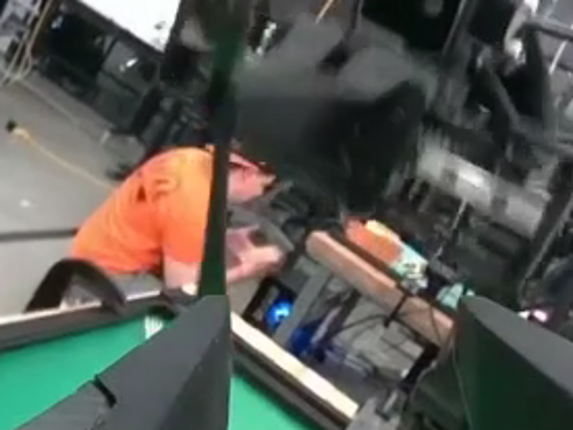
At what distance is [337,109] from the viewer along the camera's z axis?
8.56 inches

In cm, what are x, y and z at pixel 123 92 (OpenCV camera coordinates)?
(-131.4, -98.7, 539.4)

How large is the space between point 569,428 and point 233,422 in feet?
2.200

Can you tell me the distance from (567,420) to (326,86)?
0.157m

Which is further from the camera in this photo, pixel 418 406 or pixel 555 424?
pixel 418 406

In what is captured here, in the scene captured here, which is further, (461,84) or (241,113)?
(461,84)

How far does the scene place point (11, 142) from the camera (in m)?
4.125

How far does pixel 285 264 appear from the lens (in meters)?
3.202

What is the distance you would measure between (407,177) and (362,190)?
0.069ft

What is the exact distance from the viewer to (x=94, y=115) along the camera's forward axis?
216.52 inches

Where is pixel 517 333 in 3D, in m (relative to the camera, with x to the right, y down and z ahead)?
(0.031, 0.016, 0.090)

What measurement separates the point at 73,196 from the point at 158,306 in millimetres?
3197

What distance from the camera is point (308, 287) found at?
8.275 ft

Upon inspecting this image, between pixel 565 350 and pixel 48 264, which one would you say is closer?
pixel 565 350

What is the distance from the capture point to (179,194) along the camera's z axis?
2.299 metres

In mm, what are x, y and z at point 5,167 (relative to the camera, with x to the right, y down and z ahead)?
(-1532, -260, 3636)

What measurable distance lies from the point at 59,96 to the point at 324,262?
4.058 m

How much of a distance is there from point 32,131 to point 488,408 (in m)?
4.815

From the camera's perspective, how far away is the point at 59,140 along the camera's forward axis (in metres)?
4.807

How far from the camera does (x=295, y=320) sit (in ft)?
8.486

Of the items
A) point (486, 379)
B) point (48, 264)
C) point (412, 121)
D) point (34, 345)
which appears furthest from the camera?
point (48, 264)

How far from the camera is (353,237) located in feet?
7.961

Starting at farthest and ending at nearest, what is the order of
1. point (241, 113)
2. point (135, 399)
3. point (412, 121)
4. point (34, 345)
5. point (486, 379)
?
1. point (34, 345)
2. point (412, 121)
3. point (241, 113)
4. point (486, 379)
5. point (135, 399)
